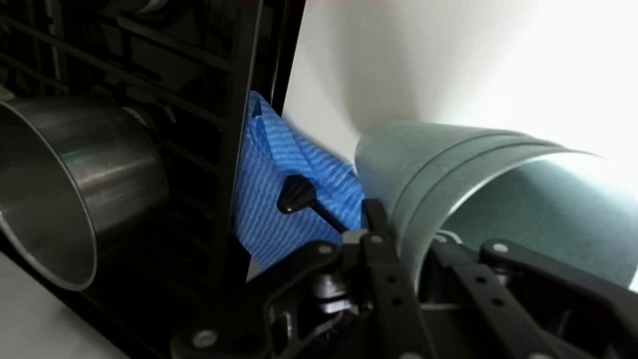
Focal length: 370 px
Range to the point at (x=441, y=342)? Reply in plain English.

I'd say 3.3 in.

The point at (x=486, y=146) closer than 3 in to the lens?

no

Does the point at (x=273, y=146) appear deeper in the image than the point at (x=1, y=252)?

no

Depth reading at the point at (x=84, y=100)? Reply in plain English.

13.7 in or so.

